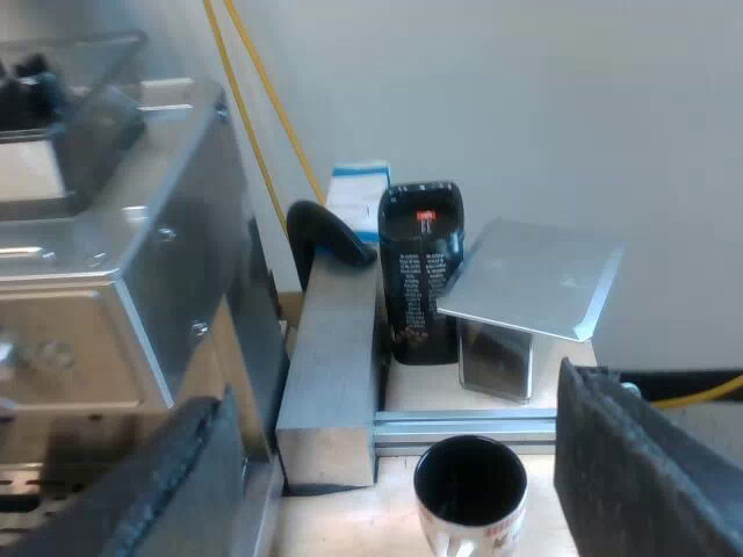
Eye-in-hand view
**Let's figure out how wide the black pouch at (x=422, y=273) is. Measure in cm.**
approximately 7.3 centimeters

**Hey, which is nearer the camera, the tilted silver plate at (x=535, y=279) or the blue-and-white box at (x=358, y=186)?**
the tilted silver plate

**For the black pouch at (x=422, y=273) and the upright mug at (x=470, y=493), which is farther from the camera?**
the black pouch

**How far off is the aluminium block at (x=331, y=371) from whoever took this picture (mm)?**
approximately 645 millimeters

